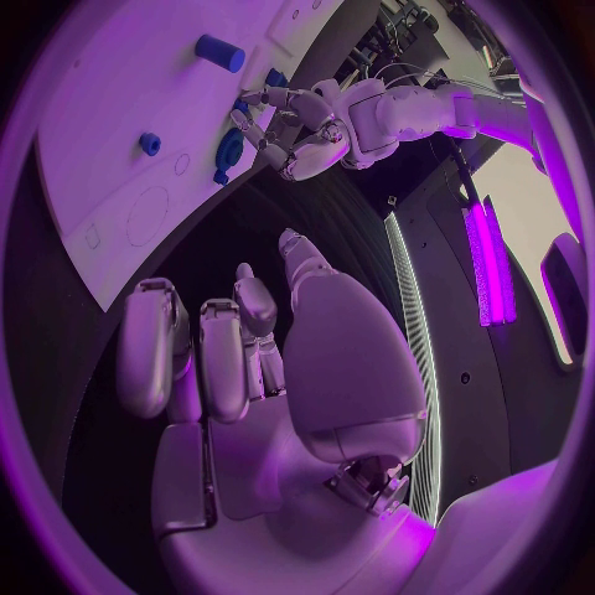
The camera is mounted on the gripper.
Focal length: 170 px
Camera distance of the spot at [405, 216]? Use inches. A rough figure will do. around 93 inches
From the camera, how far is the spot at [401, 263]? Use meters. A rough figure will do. around 2.21 meters
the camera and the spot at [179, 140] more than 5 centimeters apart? yes
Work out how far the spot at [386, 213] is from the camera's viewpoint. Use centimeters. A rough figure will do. around 278 centimeters
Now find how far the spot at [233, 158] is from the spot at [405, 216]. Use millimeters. around 3105 millimeters
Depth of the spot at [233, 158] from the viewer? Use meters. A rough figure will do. around 0.22 meters
